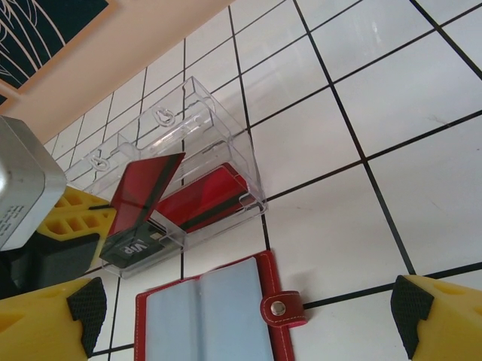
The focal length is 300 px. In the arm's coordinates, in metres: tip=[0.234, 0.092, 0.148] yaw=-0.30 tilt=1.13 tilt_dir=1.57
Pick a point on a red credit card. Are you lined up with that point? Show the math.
Red credit card: at (143, 192)
Spot straight below the gripper: (365, 334)
Error right in the image ~ -0.113 m
Error up in the image ~ 0.095 m
Image right, in the arm's axes = (cos(yaw), sin(yaw)) = (cos(-0.30), sin(-0.30)) = (0.955, -0.296)
Image up, in the arm's axes = (-sin(yaw), cos(yaw)) = (0.296, 0.955)
Move = error right * image right + error up * image up = -0.113 * (0.955, -0.296) + 0.095 * (0.296, 0.955) = (-0.080, 0.124) m
Target = tip + move = (0.234, 0.092) + (-0.080, 0.124) = (0.154, 0.216) m
Distance to move = sqrt((-0.080)**2 + 0.124**2) = 0.148 m
Lined up (within 0.02 m)? 0.148 >= 0.02, so no
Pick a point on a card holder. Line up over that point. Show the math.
Card holder: at (199, 323)
Spot straight below the gripper: (365, 334)
Error right in the image ~ -0.132 m
Error up in the image ~ 0.017 m
Image right, in the arm's axes = (cos(yaw), sin(yaw)) = (cos(-0.30), sin(-0.30)) = (0.955, -0.296)
Image up, in the arm's axes = (-sin(yaw), cos(yaw)) = (0.296, 0.955)
Move = error right * image right + error up * image up = -0.132 * (0.955, -0.296) + 0.017 * (0.296, 0.955) = (-0.121, 0.055) m
Target = tip + move = (0.234, 0.092) + (-0.121, 0.055) = (0.113, 0.147) m
Distance to move = sqrt((-0.121)**2 + 0.055**2) = 0.133 m
Lined up before the move (within 0.02 m)? 0.133 >= 0.02, so no
